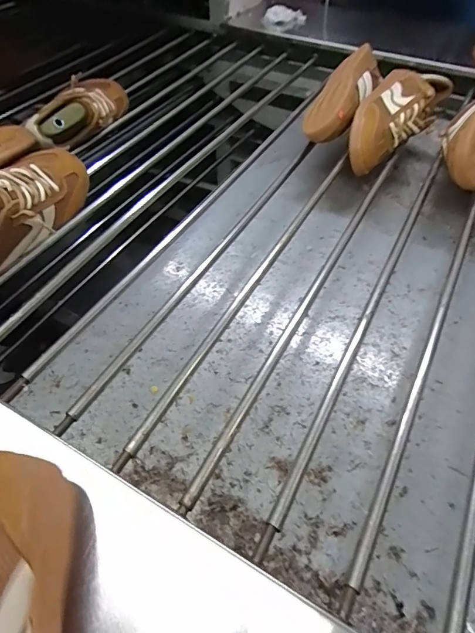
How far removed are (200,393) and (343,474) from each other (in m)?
0.162

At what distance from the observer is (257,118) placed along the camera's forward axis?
100.7 cm

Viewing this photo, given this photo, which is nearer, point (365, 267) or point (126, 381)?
point (126, 381)

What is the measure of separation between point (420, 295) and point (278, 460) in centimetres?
29.0

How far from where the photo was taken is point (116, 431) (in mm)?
404

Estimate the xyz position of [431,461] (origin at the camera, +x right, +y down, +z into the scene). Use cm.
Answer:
(18.5, 13.8, 38.6)

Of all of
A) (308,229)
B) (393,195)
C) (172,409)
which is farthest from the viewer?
(393,195)

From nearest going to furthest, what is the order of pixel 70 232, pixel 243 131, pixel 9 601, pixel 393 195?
pixel 9 601 → pixel 70 232 → pixel 393 195 → pixel 243 131

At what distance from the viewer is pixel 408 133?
0.609 meters

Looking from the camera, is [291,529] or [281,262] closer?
[291,529]

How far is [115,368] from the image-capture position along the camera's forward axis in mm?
385

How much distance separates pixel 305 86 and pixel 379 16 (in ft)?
1.378

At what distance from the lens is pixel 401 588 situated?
32.0cm

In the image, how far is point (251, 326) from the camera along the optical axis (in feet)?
1.604

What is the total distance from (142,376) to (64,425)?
107mm

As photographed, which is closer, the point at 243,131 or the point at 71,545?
the point at 71,545

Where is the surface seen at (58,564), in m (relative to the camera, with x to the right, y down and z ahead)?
(-0.097, 0.136, 0.221)

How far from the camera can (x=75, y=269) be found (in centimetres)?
46.7

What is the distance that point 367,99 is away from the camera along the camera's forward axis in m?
0.617

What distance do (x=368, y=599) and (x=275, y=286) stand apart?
13.45 inches

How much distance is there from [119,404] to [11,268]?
0.210 meters

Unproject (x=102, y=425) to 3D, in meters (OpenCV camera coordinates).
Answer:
(-0.136, 0.111, 0.409)

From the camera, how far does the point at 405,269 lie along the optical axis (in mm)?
547
